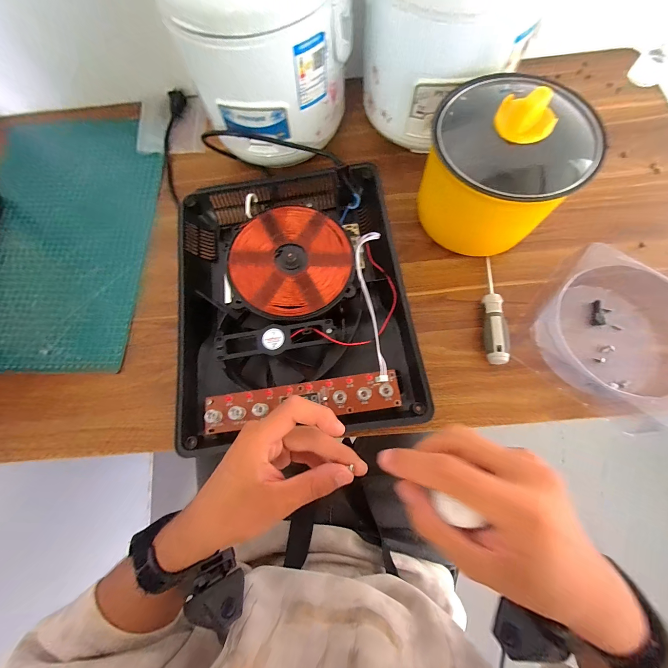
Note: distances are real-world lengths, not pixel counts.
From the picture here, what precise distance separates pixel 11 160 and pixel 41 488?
62.7 centimetres

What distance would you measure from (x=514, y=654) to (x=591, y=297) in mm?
383

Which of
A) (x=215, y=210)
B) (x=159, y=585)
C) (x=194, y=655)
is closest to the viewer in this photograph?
(x=159, y=585)

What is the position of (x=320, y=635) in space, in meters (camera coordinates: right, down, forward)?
(-0.013, 0.275, 0.264)

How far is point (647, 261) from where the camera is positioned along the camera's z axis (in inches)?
15.32

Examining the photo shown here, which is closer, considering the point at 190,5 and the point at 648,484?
the point at 190,5

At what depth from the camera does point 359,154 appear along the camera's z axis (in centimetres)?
45.8

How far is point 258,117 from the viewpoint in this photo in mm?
362

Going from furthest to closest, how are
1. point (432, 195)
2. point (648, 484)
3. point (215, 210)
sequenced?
point (648, 484)
point (215, 210)
point (432, 195)

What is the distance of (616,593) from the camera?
171 millimetres

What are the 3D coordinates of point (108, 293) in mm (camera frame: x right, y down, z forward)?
(-324, -59, 416)

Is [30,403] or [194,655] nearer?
[194,655]

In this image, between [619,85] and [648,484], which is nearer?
[619,85]

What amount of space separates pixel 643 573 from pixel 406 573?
3.393ft

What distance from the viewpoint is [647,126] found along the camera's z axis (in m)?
0.448

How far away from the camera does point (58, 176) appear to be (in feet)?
1.607

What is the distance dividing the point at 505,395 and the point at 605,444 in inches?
37.54

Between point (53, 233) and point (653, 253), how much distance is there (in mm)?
891

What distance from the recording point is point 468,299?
1.239 ft

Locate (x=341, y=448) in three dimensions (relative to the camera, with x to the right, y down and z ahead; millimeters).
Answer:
(6, 85, 214)

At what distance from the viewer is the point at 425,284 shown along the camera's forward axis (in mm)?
388

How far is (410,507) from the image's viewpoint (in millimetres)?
180

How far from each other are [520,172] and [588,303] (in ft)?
0.622
